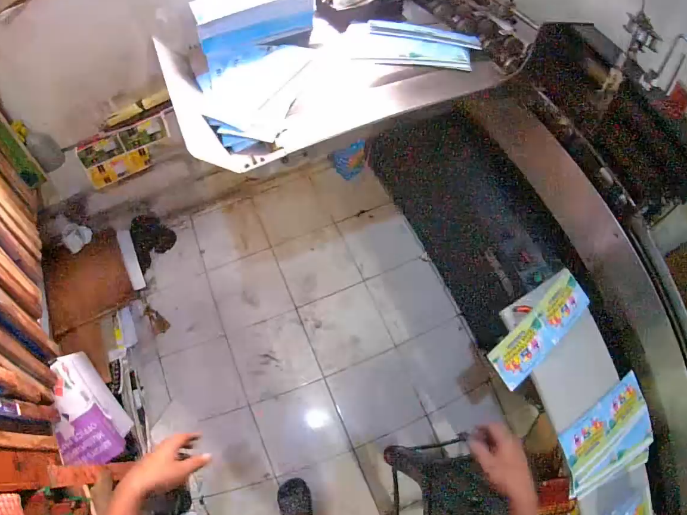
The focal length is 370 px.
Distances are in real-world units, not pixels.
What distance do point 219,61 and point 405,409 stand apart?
1294 mm

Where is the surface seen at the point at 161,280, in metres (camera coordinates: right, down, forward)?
(-0.786, 0.105, 1.460)

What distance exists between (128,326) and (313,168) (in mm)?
1049

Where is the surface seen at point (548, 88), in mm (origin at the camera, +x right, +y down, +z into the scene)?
(601, -455, 835)

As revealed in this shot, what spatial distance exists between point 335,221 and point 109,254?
99.5 cm

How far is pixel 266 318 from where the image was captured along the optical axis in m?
1.40

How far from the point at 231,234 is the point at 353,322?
2.083 ft

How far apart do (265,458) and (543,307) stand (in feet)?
3.41

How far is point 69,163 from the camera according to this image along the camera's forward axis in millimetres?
1079

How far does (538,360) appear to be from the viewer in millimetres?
753

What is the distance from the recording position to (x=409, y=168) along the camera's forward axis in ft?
4.98

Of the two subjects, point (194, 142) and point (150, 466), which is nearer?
point (150, 466)

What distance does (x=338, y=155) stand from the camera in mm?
1607

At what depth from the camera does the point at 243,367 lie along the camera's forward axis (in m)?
1.31

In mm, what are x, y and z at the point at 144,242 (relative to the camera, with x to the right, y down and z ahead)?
(-868, -64, 1450)

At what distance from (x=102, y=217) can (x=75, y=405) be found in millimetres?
833

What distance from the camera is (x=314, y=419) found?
4.124 ft

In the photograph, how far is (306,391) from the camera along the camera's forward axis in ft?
4.29

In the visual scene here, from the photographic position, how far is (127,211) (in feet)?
4.42
